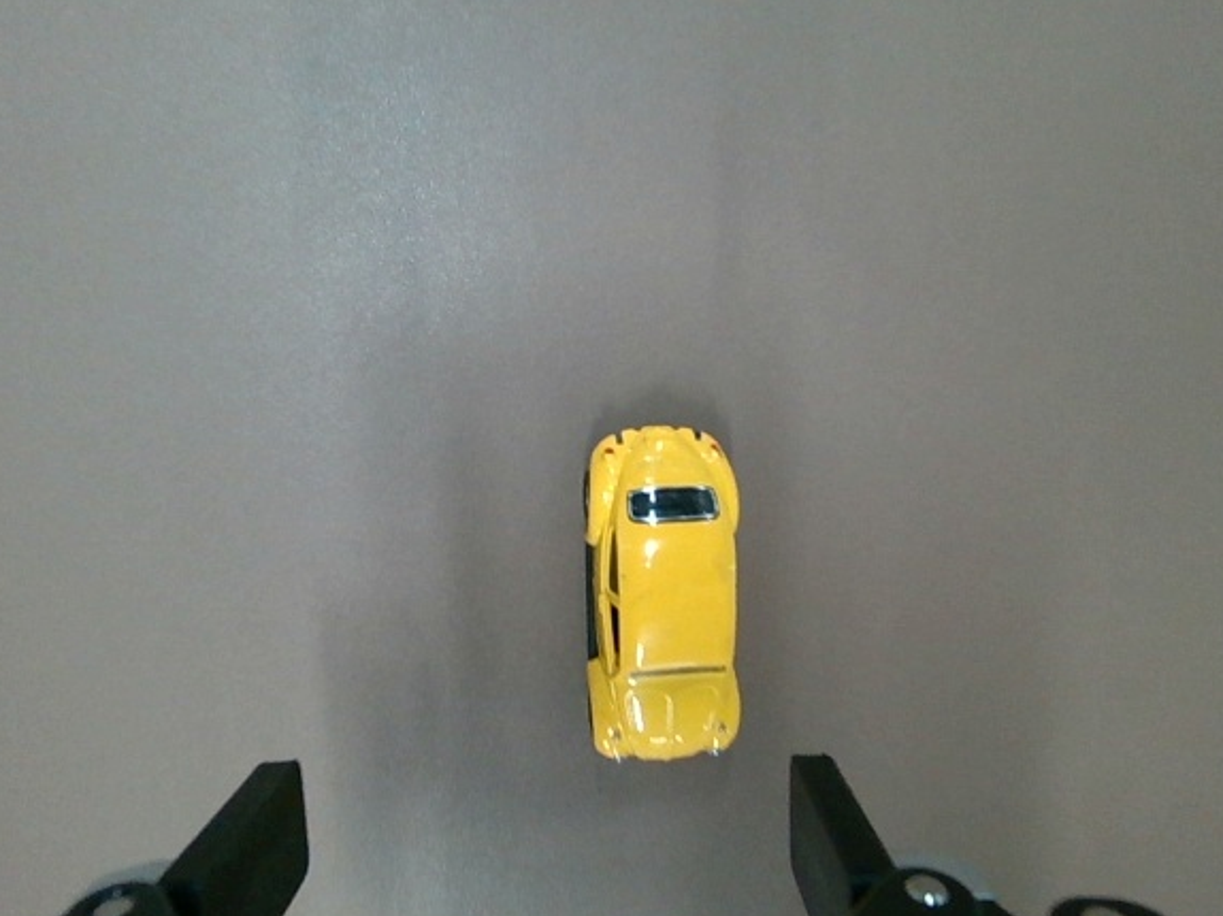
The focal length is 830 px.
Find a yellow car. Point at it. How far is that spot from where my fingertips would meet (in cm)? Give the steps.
Where the fingertips would meet: pixel (549, 770), depth ≈ 16.4 cm
Yellow car: pixel (663, 503), depth ≈ 24.0 cm
Ahead = object depth − fingertip depth = 24.0 − 16.4 = 7.6 cm
Right of the fingertips ≈ 2.8 cm
Down from the fingertips ≈ -5.0 cm
Distance = √(ahead² + right² + down²) = √(7.6² + 2.8² + (-5.0)²) = 9.5 cm
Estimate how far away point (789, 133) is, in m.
0.258
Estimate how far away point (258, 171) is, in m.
0.240
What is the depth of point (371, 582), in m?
0.260
